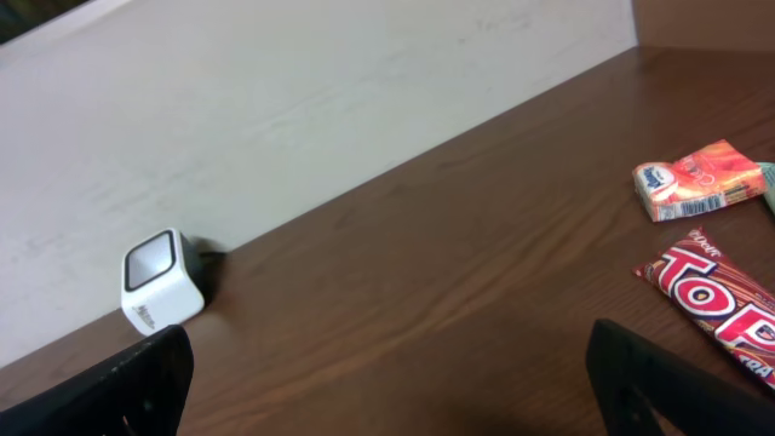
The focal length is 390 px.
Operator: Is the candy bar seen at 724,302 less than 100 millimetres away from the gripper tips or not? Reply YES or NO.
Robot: NO
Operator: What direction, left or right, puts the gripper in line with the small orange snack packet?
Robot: right
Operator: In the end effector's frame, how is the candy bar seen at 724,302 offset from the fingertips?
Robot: right by 198 millimetres, then down by 69 millimetres, then forward by 116 millimetres
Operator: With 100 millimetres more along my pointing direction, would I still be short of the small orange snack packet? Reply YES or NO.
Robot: YES
